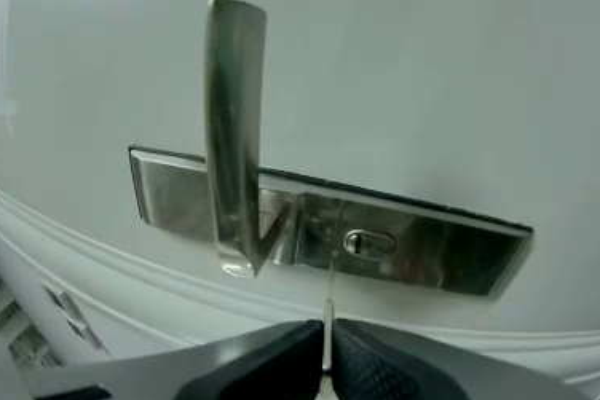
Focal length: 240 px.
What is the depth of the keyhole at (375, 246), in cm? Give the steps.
Real size ≈ 3.9 cm
Edge pixels: (342, 239), (395, 251)
Size in pixels = √((395 - 342)² + (251 - 239)²) = 54 px
Distance = focal length · real size / size in pixels = 240 · 3.9 / 54 = 17.3 cm
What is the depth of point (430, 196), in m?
0.154
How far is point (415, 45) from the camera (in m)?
0.118
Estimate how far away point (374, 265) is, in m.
0.174
